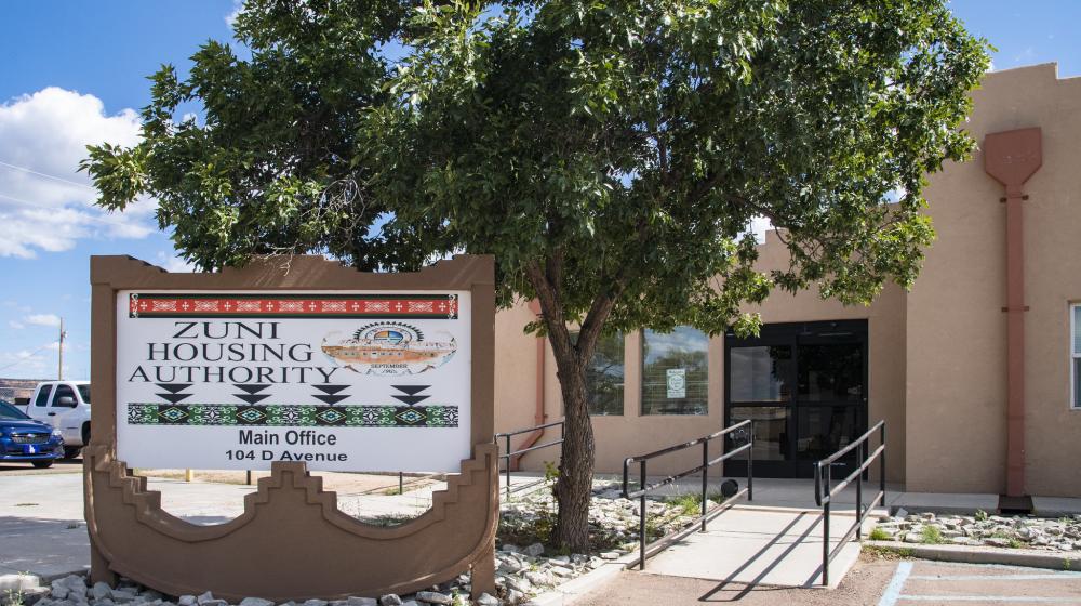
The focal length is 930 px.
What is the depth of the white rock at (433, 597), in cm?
722.5
